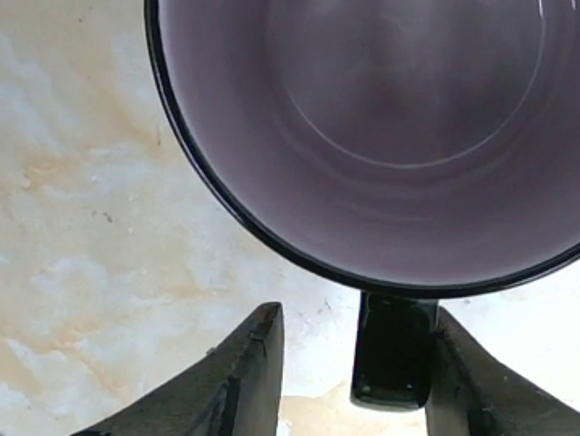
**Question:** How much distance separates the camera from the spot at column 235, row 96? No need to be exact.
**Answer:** 128 millimetres

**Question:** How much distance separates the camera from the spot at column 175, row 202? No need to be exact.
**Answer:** 202 millimetres

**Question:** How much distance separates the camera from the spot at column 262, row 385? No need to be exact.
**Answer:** 117 millimetres

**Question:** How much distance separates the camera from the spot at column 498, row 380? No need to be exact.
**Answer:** 95 millimetres

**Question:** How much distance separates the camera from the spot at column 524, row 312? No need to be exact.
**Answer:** 198 millimetres

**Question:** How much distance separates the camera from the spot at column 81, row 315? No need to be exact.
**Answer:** 216 millimetres

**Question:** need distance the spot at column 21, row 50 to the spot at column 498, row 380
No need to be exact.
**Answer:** 167 millimetres

